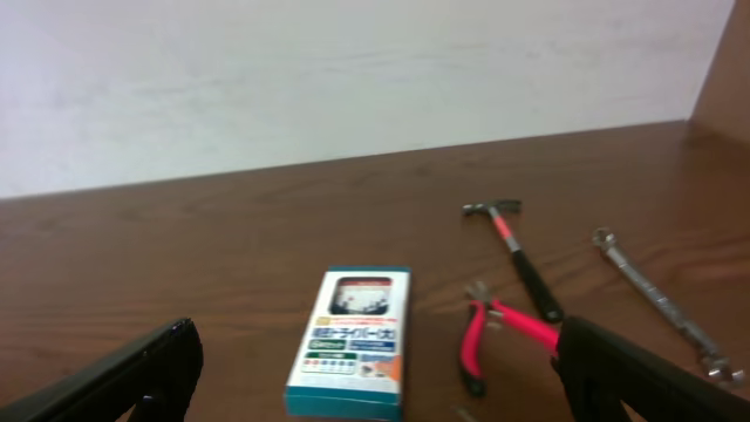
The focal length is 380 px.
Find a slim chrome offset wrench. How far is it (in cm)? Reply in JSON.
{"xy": [715, 362], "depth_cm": 25.7}
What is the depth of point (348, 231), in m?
0.441
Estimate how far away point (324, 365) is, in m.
0.264
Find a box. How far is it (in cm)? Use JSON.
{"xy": [345, 385], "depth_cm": 25.0}
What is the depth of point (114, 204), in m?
0.564
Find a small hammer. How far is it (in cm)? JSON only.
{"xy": [504, 205], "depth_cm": 44.6}
